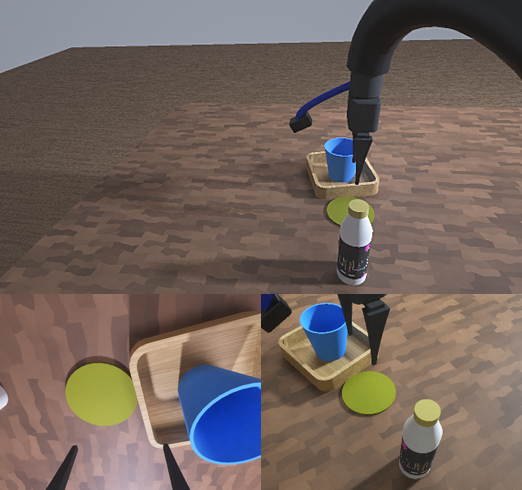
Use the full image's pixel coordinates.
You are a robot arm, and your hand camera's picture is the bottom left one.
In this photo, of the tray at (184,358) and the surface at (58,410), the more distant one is the surface at (58,410).
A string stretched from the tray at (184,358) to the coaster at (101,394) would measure 11.7 cm.
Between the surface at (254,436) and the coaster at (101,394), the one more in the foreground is the surface at (254,436).
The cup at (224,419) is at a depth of 17.9 cm.
